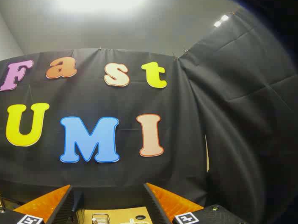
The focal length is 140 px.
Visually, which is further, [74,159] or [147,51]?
[147,51]

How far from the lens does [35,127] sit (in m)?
0.584

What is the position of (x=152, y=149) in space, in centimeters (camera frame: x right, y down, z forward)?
(2.6, 24.7, 79.0)

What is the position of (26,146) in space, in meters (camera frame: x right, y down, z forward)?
(-0.694, 0.212, 0.520)

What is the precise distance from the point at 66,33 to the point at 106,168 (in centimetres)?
246.3

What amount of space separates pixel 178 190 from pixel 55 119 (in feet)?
3.020

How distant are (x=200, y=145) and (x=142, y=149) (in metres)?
0.397

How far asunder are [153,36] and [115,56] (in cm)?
152.8

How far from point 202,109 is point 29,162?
3.880 ft

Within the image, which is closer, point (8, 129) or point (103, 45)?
point (8, 129)

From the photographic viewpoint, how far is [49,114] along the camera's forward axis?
649mm

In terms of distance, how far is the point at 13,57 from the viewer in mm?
669

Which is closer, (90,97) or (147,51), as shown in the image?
(90,97)

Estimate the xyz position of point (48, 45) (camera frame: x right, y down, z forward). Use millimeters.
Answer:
(-1674, -1535, 1748)

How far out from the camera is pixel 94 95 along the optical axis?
801 millimetres

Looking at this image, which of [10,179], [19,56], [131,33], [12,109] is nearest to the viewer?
[10,179]

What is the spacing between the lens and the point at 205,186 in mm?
734

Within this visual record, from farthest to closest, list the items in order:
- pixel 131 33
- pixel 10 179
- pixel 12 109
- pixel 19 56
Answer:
pixel 131 33 > pixel 19 56 > pixel 12 109 > pixel 10 179

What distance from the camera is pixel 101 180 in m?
0.619

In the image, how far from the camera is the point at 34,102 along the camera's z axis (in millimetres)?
636

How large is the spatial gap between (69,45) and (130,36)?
3.665 ft

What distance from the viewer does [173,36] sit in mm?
2120

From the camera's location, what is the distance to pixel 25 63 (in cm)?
69.2
